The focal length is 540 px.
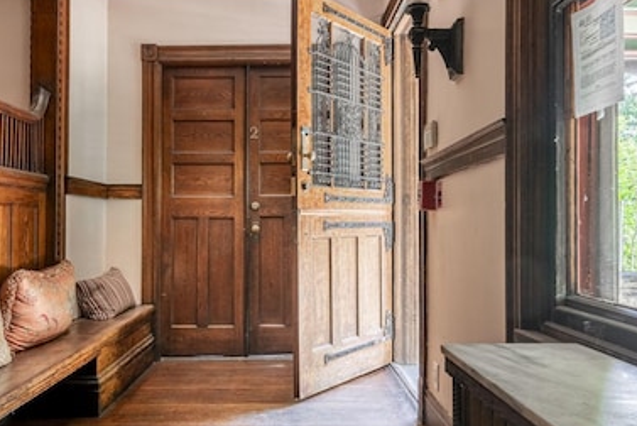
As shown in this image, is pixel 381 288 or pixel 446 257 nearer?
pixel 446 257

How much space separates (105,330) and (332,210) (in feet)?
4.60

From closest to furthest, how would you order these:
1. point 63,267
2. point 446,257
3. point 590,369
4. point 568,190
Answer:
point 590,369 → point 568,190 → point 446,257 → point 63,267

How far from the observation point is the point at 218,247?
3.87m

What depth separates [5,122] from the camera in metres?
2.61

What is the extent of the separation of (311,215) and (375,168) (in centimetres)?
73

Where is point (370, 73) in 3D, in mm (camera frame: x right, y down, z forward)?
(309, -859, 3475)

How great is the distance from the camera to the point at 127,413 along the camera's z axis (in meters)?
2.59

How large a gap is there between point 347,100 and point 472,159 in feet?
4.58

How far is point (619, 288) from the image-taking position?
1.31 m

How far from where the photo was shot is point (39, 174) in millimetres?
2902

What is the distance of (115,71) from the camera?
3810mm

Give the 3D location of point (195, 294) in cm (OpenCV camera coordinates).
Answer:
(-90, 60, 385)

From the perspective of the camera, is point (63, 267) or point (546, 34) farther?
point (63, 267)

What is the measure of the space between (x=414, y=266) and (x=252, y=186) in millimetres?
1254

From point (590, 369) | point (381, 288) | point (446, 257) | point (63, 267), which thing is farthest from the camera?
point (381, 288)

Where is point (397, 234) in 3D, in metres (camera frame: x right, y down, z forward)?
(0.51, 0.15, 3.69)

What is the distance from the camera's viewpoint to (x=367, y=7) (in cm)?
400

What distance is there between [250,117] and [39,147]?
1.48m

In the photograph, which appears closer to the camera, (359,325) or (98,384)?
(98,384)

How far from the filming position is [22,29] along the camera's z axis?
3.15 m

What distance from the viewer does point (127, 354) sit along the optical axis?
3044 mm

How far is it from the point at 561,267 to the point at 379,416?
4.78ft
